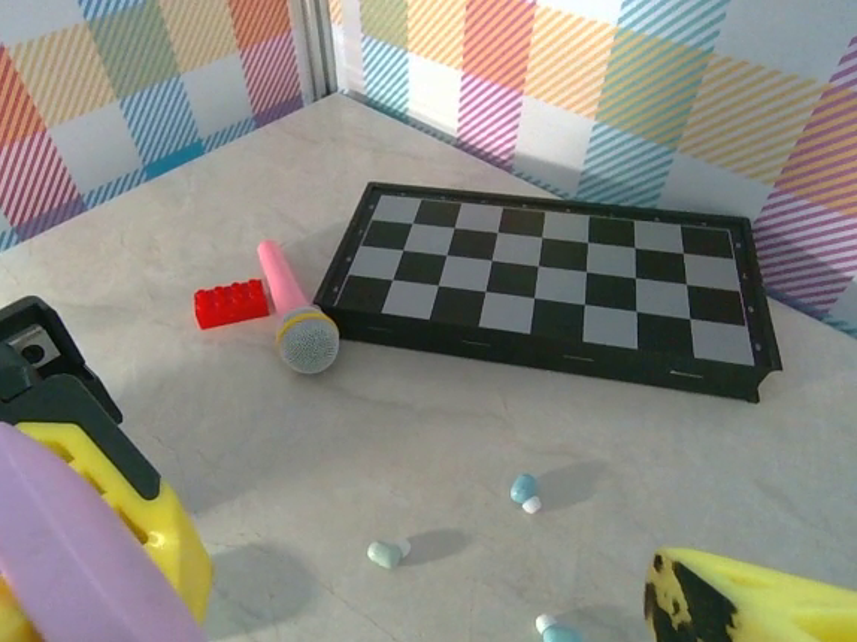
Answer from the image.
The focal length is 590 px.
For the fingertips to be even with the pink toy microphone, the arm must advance 36.4 centimeters.
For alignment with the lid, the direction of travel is left.
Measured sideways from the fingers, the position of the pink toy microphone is 6.6 centimeters to the left.
